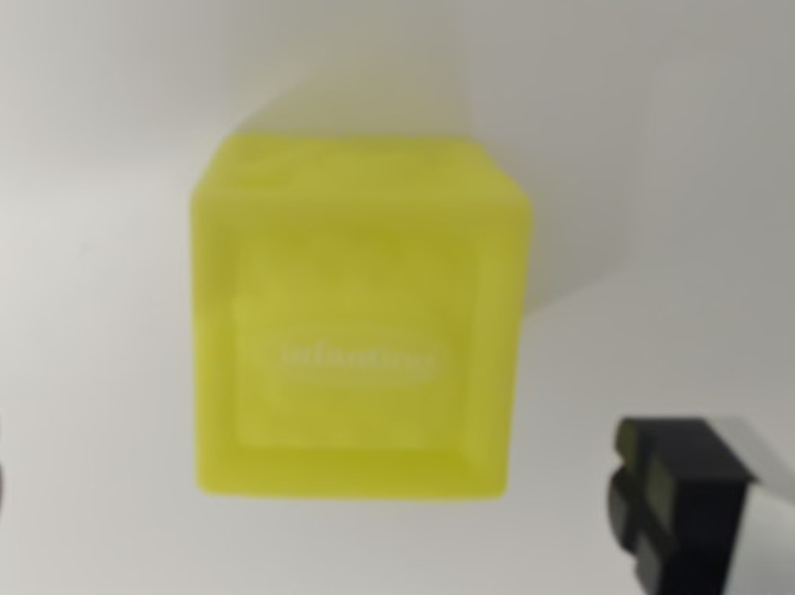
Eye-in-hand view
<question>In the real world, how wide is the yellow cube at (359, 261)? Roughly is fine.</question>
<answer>I'd put it at 5 cm.</answer>
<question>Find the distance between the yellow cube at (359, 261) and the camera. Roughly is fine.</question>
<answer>It's roughly 12 cm from the lens.</answer>
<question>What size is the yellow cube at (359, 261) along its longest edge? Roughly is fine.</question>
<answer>Around 7 cm long.</answer>
